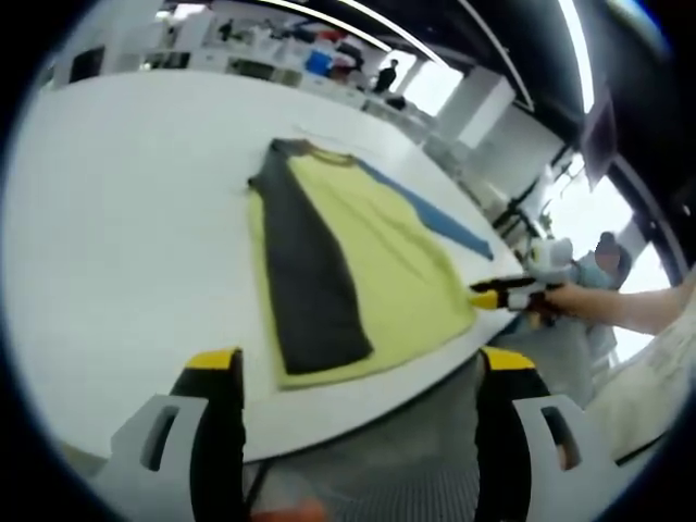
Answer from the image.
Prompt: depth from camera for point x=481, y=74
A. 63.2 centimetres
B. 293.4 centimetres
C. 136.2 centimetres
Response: B

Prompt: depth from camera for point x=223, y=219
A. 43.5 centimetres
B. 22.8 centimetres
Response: B

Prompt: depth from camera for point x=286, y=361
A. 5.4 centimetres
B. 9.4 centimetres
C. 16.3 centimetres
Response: C

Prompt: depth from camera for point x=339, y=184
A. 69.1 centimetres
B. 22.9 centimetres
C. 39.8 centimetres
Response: C

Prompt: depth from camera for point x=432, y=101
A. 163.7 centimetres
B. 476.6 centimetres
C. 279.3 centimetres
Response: B

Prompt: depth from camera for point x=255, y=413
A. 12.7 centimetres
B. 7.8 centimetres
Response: A

